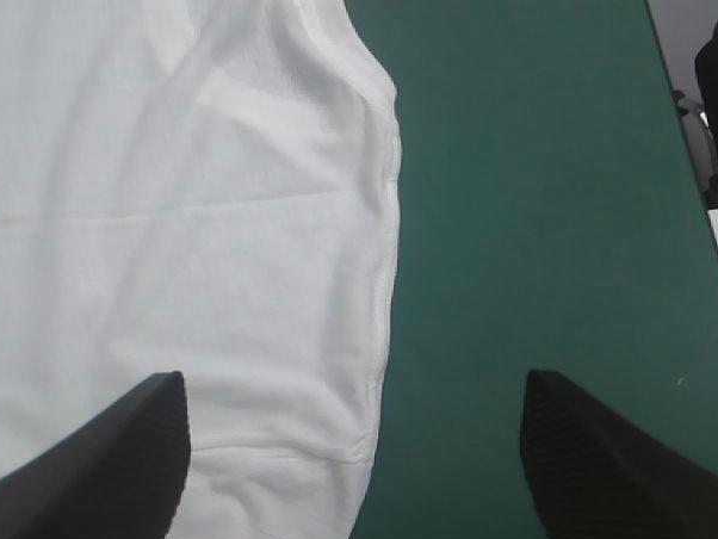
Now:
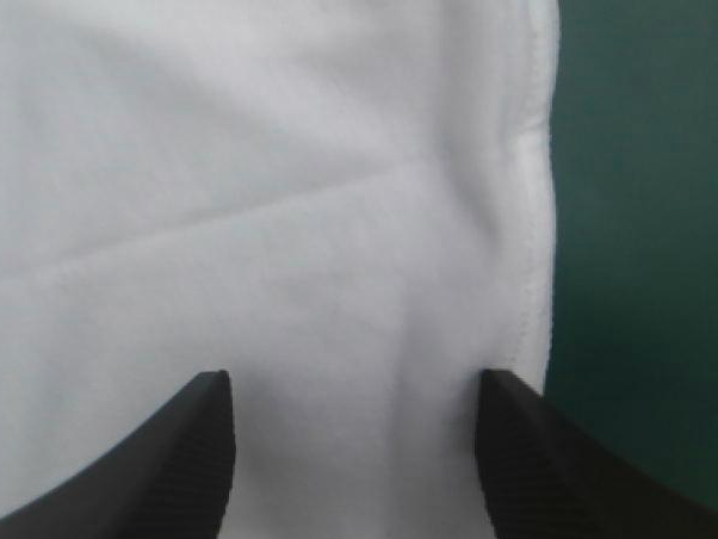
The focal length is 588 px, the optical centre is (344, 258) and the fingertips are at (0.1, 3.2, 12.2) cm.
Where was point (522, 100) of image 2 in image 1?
[389, 170]
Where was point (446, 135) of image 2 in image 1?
[362, 177]
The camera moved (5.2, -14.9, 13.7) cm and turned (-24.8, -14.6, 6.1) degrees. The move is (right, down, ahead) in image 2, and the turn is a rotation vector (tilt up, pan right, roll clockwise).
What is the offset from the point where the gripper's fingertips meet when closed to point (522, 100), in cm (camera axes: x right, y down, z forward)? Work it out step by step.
Same point in image 1: (389, 170)
Lens distortion: small
With the camera's turn undone = (389, 170) rotated by (24.8, 14.6, -6.1) degrees = (545, -160)
Shift in y = -160 - 100 = -260 px
Pixels from centre = -160 - 258 = -418 px
Depth = (focal length * move down - pixels from centre * move ahead) / shift = (588 * (-14.9) - (-418) * 13.7) / (-260) = (-8761.2 - (-5726.6)) / (-260) = -3034.6 / (-260) = 11.7 cm
Right of the camera = (x - centre x) * depth / focal length = (522 - 344) * 11.7 / 588 = 3.5 cm
Down from the camera = (y - centre y) * depth / focal length = (100 - 258) * 11.7 / 588 = -3.1 cm
Offset = (right, down, depth) - fingertips = (3.5, -3.1, 11.7) - (0.1, 3.2, 12.2) = (3.4, -6.3, -0.5) cm
Would closing now pinch that exact spot? no
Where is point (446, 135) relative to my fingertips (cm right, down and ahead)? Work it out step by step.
Same point in image 1: (362, 177)
Lens distortion: small
With the camera's turn undone = (362, 177) rotated by (24.8, 14.6, -6.1) degrees = (510, -142)
Shift in y = -142 - 135 = -277 px
Pixels from centre = -142 - 258 = -400 px
Depth = (focal length * move down - pixels from centre * move ahead) / shift = (588 * (-14.9) - (-400) * 13.7) / (-277) = (-8761.2 - (-5480)) / (-277) = -3281.2 / (-277) = 11.8 cm
Right of the camera = (x - centre x) * depth / focal length = (446 - 344) * 11.8 / 588 = 2.0 cm
Down from the camera = (y - centre y) * depth / focal length = (135 - 258) * 11.8 / 588 = -2.5 cm
Offset = (right, down, depth) - fingertips = (2.0, -2.5, 11.8) - (0.1, 3.2, 12.2) = (1.9, -5.7, -0.4) cm
Would closing now pinch that exact spot? no
